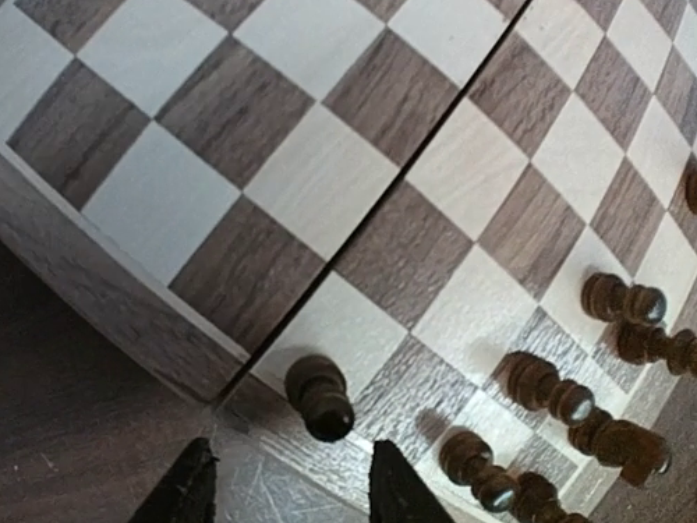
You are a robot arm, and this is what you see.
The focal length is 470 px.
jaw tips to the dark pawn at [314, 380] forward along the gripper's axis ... 2.1 cm
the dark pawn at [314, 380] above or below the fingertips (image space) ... above
